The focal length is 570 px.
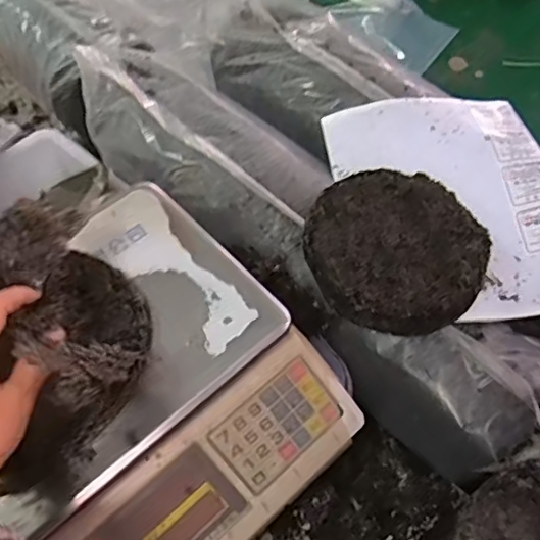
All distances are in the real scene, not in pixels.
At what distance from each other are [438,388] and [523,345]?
0.109m

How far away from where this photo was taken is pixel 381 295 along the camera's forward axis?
59.3 cm

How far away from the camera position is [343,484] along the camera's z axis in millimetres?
656

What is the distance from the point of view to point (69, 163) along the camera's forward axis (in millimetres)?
941

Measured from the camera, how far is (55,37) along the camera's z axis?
937mm

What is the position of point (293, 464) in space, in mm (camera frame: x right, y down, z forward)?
(23, 179, 525)

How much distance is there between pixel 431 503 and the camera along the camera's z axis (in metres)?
0.658

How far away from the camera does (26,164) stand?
3.064 ft

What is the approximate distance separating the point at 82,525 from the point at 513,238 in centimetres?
53.3

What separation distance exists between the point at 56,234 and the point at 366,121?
0.441 meters

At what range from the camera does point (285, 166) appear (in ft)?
2.431

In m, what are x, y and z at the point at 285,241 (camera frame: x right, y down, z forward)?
(0.020, -0.034, 0.692)

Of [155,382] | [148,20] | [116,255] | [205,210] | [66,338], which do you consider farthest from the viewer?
[148,20]

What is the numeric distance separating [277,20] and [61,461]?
2.278 ft

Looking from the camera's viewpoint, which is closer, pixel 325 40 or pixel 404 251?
pixel 404 251

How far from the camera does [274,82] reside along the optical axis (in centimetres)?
85.1

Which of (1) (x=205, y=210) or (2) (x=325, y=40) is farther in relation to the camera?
(2) (x=325, y=40)

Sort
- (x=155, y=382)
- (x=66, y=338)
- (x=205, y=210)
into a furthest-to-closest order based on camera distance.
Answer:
(x=205, y=210)
(x=155, y=382)
(x=66, y=338)

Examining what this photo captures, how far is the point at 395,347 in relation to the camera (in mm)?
625

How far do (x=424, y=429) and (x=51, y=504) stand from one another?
379 millimetres

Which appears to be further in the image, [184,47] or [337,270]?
[184,47]

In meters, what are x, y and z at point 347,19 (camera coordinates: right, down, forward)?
(0.280, -0.885, 2.037)

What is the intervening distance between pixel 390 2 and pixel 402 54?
0.244 m
